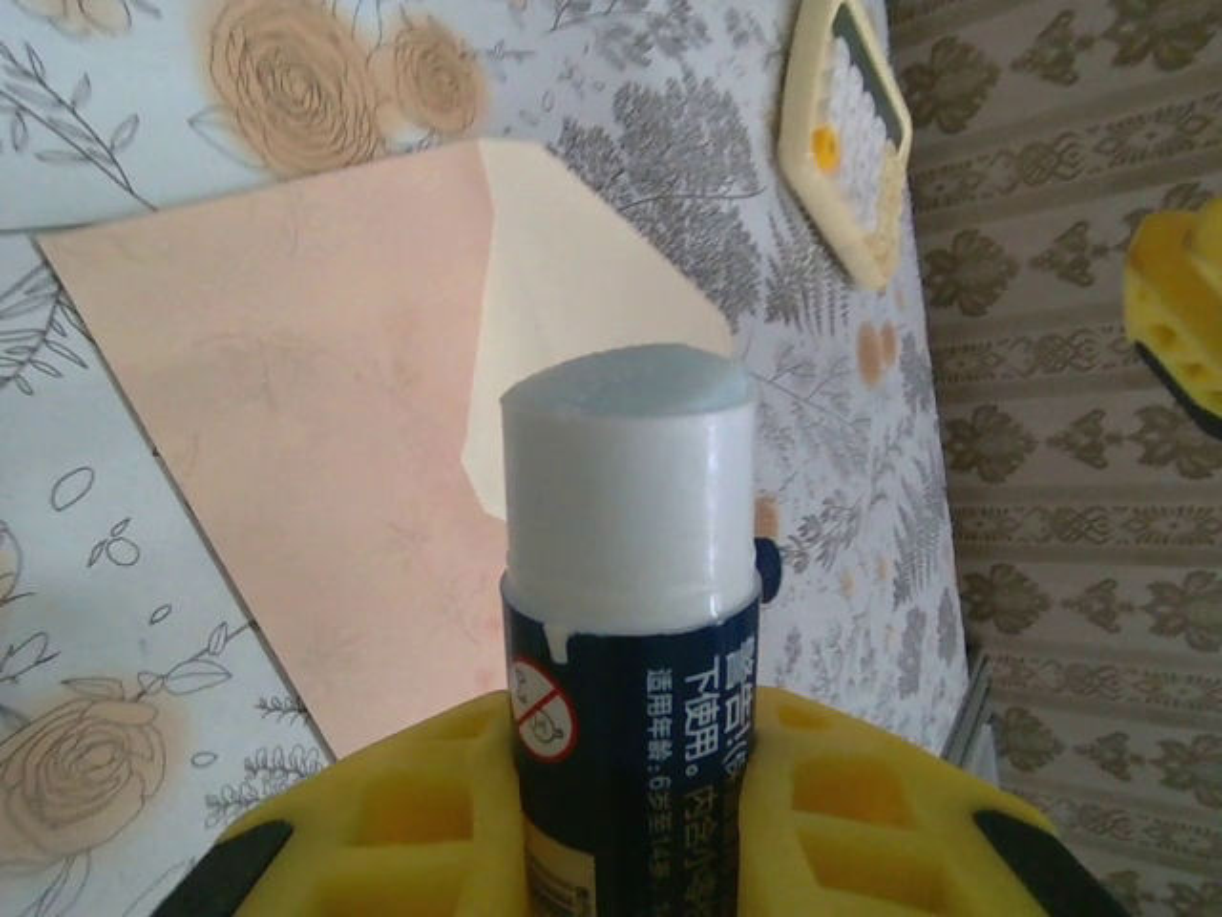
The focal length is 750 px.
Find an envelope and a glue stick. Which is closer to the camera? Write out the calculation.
Envelope: at (316, 339), depth ≈ 16.4 cm
Glue stick: at (631, 587), depth ≈ 6.1 cm
Compare the depths: 6.1 < 16.4
Answer: glue stick
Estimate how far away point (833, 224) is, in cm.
37.7
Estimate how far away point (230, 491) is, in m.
0.15
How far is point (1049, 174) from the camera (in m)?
0.54
